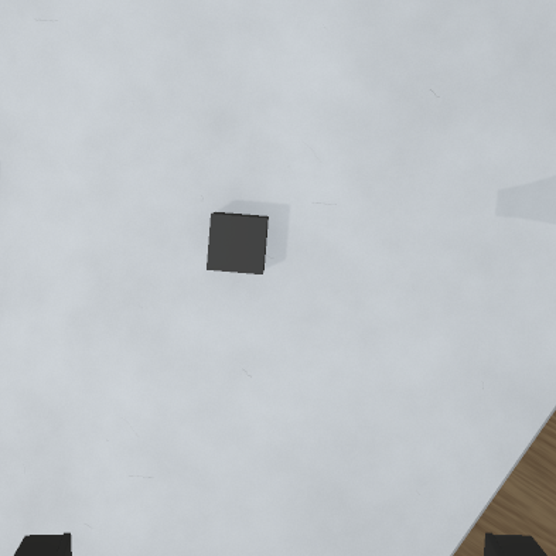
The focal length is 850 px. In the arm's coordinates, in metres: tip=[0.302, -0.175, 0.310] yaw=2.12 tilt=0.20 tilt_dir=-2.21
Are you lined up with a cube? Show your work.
Cube: at (236, 242)
Spot straight below the gripper: (286, 322)
Offset right in the image: about -0.022 m
Offset up in the image: about 0.040 m
Image right, in the arm's axes = (cos(yaw), sin(yaw)) = (cos(2.12), sin(2.12)) = (-0.522, 0.853)
Image up, in the arm's axes = (-sin(yaw), cos(yaw)) = (-0.853, -0.522)
Move = offset right * image right + offset up * image up = -0.022 * (-0.522, 0.853) + 0.040 * (-0.853, -0.522) = (-0.023, -0.040) m
New position = tip + move = (0.302, -0.175) + (-0.023, -0.040) = (0.279, -0.215) m
Length of the move = sqrt((-0.023)^2 + (-0.040)^2) = 0.046 m
Lined up (within 0.02 m)? 0.046 >= 0.02, so no
